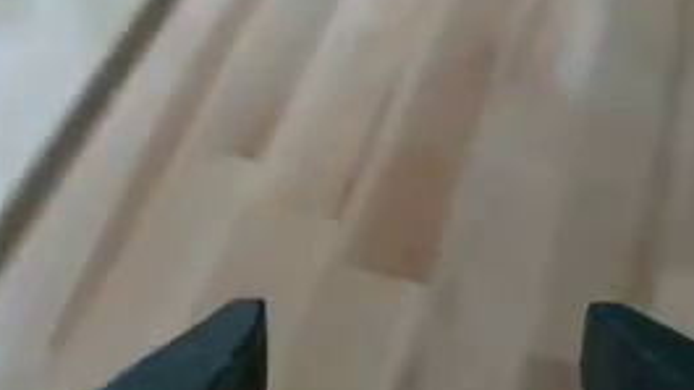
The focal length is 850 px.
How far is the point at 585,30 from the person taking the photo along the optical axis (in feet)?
1.364

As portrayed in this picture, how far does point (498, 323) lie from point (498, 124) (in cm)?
10.2

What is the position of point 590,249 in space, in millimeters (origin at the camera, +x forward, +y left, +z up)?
(341, -98, -22)

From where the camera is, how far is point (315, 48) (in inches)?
16.94

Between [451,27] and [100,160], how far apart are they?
18.4cm

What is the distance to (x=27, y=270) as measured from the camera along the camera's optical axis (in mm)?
367

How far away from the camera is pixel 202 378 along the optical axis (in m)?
0.080

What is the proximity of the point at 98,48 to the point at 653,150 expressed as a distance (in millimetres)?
244

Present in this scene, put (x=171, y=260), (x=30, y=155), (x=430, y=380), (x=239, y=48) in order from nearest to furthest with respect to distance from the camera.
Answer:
(x=30, y=155) → (x=430, y=380) → (x=171, y=260) → (x=239, y=48)

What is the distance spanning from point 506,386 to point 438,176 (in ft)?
0.332

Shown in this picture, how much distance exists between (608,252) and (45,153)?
0.224m

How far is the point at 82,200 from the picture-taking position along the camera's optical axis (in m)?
0.387

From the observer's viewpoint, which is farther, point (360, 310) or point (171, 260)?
point (171, 260)

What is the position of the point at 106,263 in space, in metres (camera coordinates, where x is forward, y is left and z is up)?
(0.364, 0.103, -0.029)

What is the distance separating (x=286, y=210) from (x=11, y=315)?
122 millimetres

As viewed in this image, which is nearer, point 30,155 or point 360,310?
point 30,155

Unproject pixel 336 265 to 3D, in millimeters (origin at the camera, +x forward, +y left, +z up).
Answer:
(350, 4, -29)

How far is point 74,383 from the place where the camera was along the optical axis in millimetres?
332

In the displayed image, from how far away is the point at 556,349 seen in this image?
0.316m

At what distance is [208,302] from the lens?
13.63 inches

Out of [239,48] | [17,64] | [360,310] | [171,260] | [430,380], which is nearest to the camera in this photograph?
[17,64]

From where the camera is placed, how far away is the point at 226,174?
15.20 inches

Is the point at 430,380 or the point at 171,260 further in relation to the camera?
the point at 171,260
